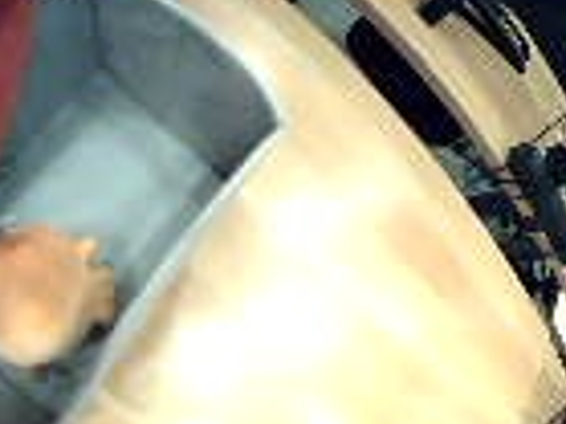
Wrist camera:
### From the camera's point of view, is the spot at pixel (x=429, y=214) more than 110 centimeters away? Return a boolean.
false

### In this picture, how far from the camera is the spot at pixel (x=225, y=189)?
18.9 centimeters

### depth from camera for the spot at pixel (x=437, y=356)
40.8 centimeters

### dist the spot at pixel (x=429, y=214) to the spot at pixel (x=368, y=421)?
33.1 centimeters

